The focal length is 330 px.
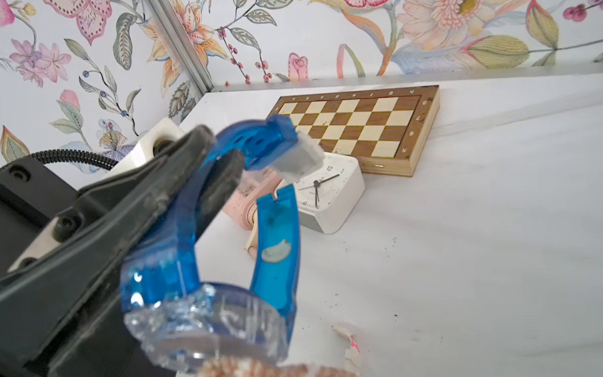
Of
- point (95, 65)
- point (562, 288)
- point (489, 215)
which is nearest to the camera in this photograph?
point (562, 288)

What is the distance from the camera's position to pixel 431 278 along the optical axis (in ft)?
1.137

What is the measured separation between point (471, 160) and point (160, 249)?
1.360 ft

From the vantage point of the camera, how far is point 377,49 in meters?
0.604

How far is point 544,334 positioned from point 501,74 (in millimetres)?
343

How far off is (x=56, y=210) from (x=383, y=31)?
0.565 metres

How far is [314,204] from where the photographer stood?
0.405 metres

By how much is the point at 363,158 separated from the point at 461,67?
23.0cm

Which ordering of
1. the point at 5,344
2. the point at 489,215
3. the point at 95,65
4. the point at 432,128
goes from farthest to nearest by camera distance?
the point at 95,65
the point at 432,128
the point at 489,215
the point at 5,344

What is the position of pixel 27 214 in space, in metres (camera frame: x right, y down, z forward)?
(-0.102, 0.008, 0.105)

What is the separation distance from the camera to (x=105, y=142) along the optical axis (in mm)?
667

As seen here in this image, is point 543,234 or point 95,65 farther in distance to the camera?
point 95,65

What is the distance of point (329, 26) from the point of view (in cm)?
61.2

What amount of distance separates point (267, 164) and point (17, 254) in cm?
9.4

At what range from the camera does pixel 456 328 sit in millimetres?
312

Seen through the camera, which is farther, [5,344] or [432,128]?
[432,128]

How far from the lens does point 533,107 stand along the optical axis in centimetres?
44.7

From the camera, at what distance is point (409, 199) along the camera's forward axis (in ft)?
1.358

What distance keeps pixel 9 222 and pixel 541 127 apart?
482mm

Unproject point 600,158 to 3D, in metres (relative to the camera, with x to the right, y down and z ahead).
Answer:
(0.266, -0.021, 0.381)

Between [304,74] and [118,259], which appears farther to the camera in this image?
[304,74]

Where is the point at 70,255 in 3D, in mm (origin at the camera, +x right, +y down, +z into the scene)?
(-59, 16, 74)

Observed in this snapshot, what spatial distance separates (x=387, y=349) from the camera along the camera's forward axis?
1.026 feet
